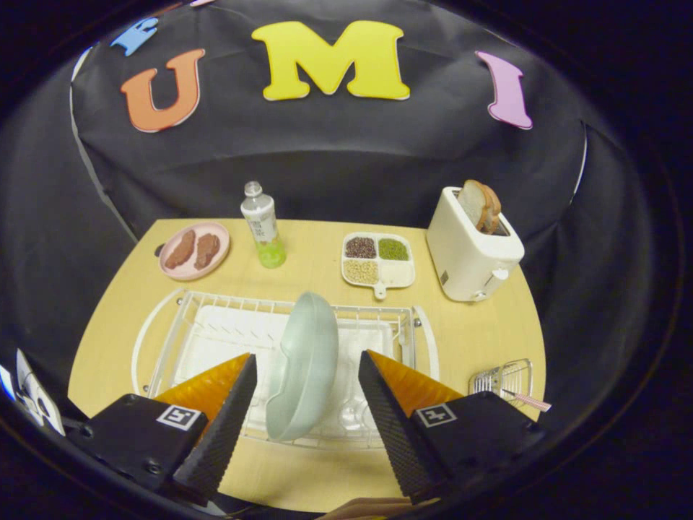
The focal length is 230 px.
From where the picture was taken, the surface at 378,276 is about 50.1 cm away.
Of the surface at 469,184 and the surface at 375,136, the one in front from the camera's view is the surface at 469,184.
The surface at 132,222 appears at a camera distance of 63.1 cm.
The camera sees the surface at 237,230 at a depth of 61.3 cm.
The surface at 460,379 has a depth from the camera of 34.3 cm.
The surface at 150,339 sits 33.3 cm from the camera.
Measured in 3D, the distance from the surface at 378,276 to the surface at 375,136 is 39.7 cm.
